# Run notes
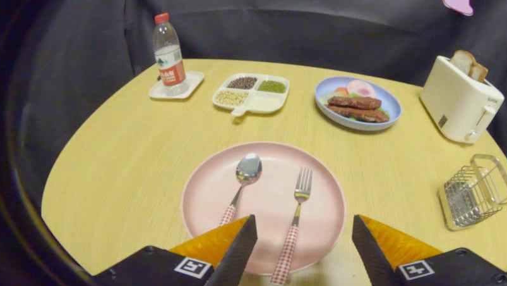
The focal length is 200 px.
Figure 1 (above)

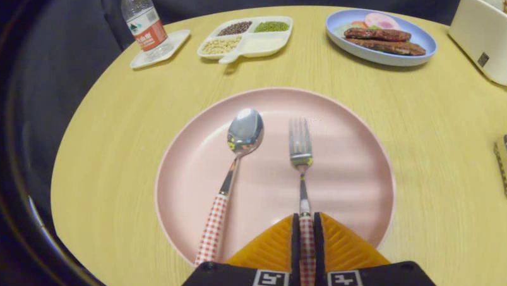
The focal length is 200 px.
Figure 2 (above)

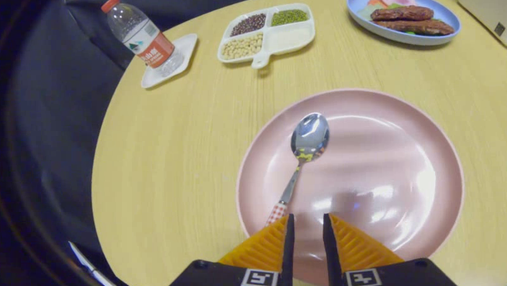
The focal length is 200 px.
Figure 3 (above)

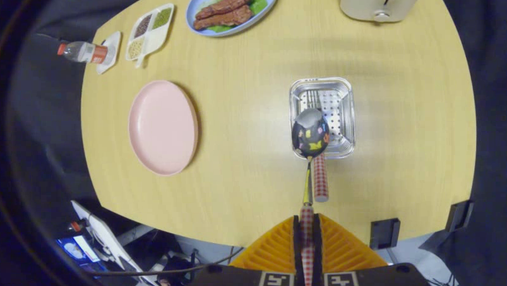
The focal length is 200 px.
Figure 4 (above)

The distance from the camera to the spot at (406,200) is eleven inches.
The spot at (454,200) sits nine inches from the camera.
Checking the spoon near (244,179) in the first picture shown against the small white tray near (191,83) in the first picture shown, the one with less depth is the spoon.
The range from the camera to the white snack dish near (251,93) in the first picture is eighteen inches.
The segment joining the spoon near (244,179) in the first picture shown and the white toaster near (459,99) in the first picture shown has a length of eighteen inches.
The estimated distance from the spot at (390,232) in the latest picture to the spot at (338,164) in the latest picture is eight inches.
